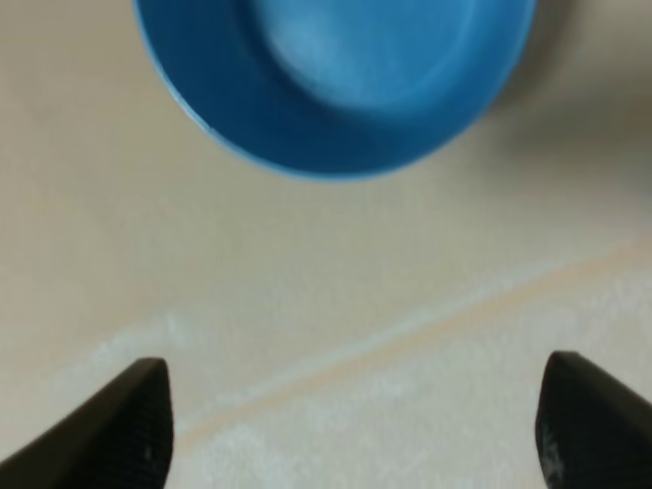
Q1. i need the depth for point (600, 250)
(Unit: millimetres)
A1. Roughly 234 mm from the viewpoint.

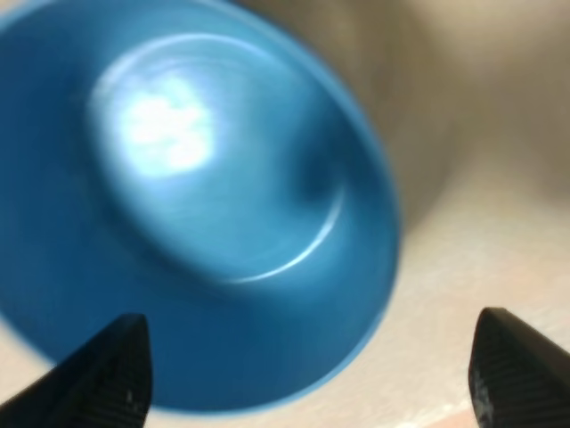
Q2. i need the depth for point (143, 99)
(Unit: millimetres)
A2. Roughly 155 mm from the viewpoint.

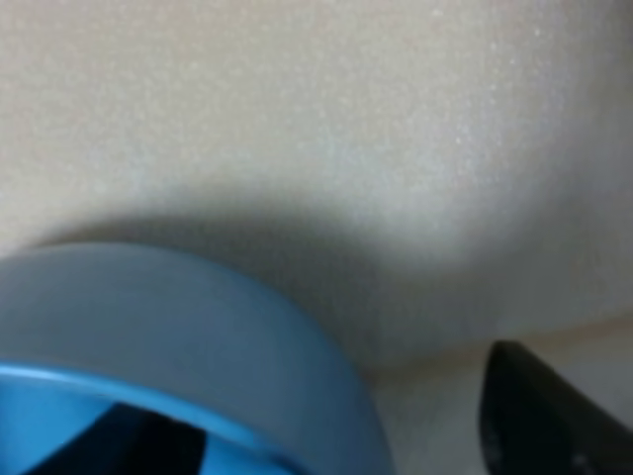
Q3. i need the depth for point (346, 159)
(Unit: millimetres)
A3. Roughly 119 mm from the viewpoint.

